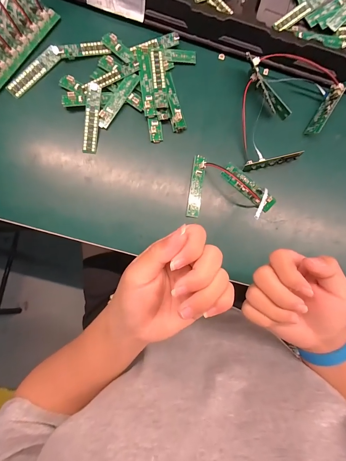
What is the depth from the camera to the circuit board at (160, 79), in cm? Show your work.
Edge pixels: (156, 50), (161, 108)
Physical size across the line of sight: about 8.0 cm
Size in the image = sqrt((161 - 156)^2 + (108 - 50)^2) = 58 px
Focal length: about 240 px
Distance from the camera = focal length * physical size / size in the image = 240 * 8.0 / 58 = 33.1 cm
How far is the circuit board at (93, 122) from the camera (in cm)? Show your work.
Edge pixels: (94, 82), (89, 153)
Physical size across the line of sight: about 9.5 cm
Size in the image = sqrt((94 - 89)^2 + (153 - 82)^2) = 71 px
Distance from the camera = focal length * physical size / size in the image = 240 * 9.5 / 71 = 32.1 cm
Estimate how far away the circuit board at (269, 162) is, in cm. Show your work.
Edge pixels: (243, 167), (302, 153)
Physical size across the line of sight: about 8.4 cm
Size in the image = sqrt((302 - 243)^2 + (167 - 153)^2) = 61 px
Distance from the camera = focal length * physical size / size in the image = 240 * 8.4 / 61 = 33.0 cm
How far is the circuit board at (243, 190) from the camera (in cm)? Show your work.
Edge pixels: (226, 168), (272, 206)
Physical size across the line of sight: about 8.3 cm
Size in the image = sqrt((272 - 226)^2 + (206 - 168)^2) = 60 px
Distance from the camera = focal length * physical size / size in the image = 240 * 8.3 / 60 = 33.2 cm
